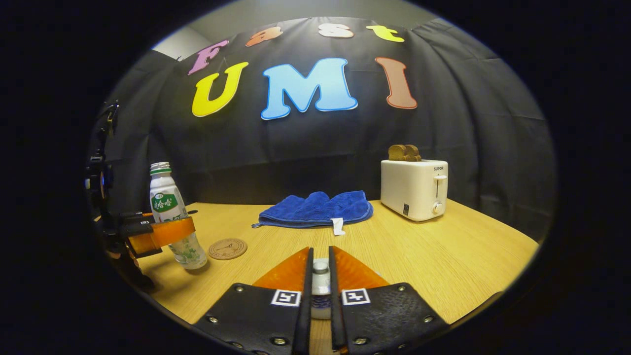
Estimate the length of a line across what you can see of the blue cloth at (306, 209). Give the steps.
Physical size ≈ 30.0 cm
Endpoints: (259, 214), (369, 204)
Size in pixels = √((369 - 259)² + (214 - 204)²) = 110 px
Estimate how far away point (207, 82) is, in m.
0.490
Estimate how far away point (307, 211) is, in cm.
37.4
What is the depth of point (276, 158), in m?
0.560
